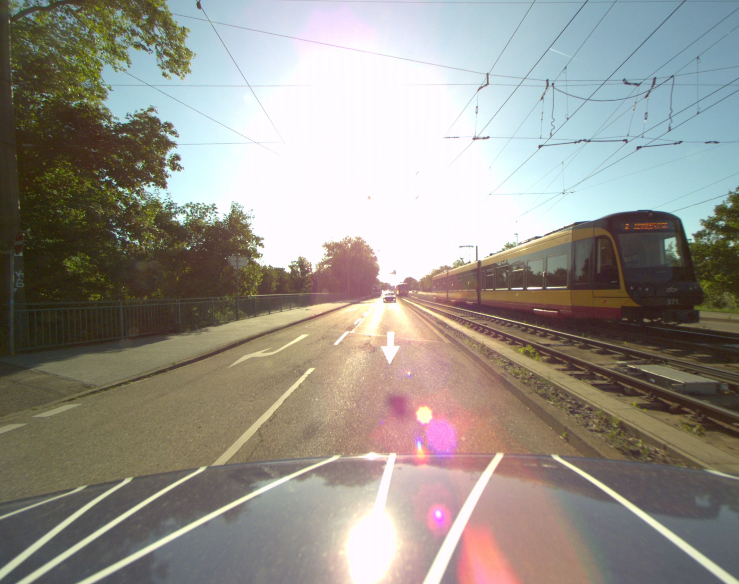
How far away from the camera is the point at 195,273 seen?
56.0 ft

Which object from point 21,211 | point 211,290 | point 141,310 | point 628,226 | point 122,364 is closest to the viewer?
point 628,226

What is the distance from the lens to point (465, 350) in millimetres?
7562

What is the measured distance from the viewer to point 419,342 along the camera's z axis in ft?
32.4

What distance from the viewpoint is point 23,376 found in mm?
7192

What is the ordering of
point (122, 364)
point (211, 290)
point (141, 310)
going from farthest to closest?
point (211, 290)
point (141, 310)
point (122, 364)

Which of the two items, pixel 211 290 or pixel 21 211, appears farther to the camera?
pixel 211 290

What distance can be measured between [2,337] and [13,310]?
0.94 metres

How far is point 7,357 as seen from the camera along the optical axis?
886 cm

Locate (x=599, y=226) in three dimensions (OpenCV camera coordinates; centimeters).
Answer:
(661, -186, 855)

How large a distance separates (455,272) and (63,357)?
82.1 feet

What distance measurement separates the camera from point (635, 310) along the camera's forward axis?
293 inches

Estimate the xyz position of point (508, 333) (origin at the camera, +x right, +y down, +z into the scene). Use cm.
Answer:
(502, 150, 1093)

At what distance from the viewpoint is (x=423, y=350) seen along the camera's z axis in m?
8.56

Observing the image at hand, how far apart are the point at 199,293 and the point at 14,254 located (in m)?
8.66

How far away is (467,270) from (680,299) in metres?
16.9

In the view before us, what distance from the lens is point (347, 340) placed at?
35.7 ft

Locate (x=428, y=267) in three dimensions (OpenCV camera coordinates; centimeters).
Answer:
(1349, -534, 6982)

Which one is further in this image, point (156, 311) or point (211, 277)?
point (211, 277)

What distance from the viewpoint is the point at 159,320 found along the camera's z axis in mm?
12284

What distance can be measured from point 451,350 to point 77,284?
1443 cm

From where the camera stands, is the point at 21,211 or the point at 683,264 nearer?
the point at 683,264

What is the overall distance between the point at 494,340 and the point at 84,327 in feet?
42.7
